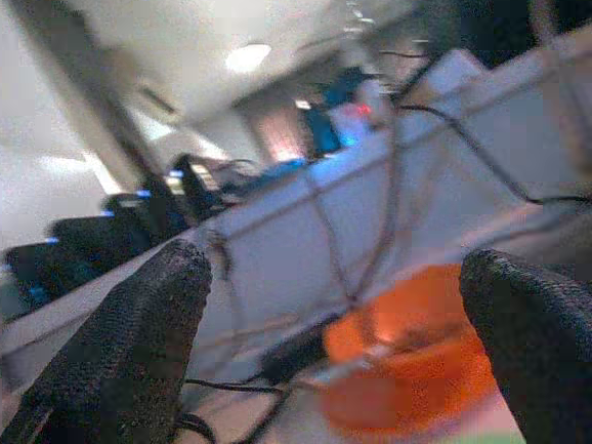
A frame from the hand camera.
Q1. Which is closer to where the photo was taken from, the orange bowl at (x=420, y=333) or the spot at pixel (x=472, y=93)?
A1. orange bowl at (x=420, y=333)

Q2. What depth would a depth sensor at the camera report for the spot at pixel (x=499, y=339) in m?
A2. 0.084

Q3. please estimate depth for the spot at pixel (x=356, y=132)
Report lengths in m.
A3. 0.625

Q4. Estimate the camera's range to the spot at pixel (x=533, y=200). Report lengths in m.
A4. 0.520

Q5. Please tell me the depth of the spot at pixel (x=540, y=416) as seen from the camera. Report lengths in m.
A5. 0.070

Q6. Where along the depth axis is the spot at pixel (x=383, y=251), counting from the camera in m?
A6. 0.582

Q7. What's the camera's distance to the spot at pixel (x=224, y=246) in m?
A7. 0.579

